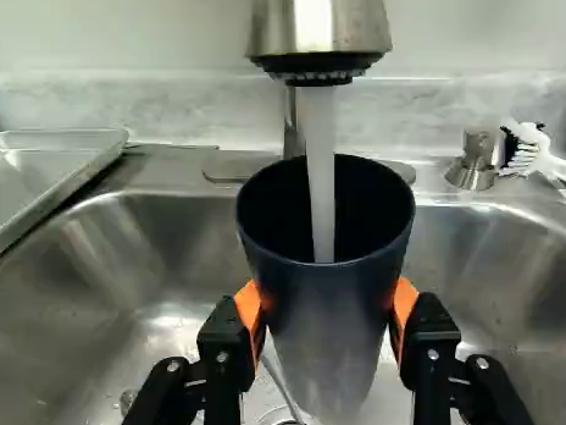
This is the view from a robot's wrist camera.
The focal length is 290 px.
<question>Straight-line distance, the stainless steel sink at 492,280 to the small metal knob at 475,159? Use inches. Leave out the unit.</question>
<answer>5.5</answer>
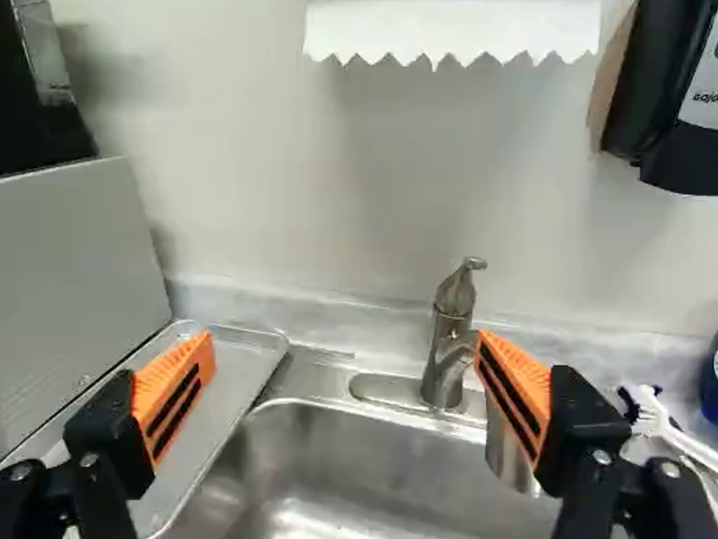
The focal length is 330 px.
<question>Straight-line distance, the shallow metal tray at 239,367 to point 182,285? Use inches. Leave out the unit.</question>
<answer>7.9</answer>
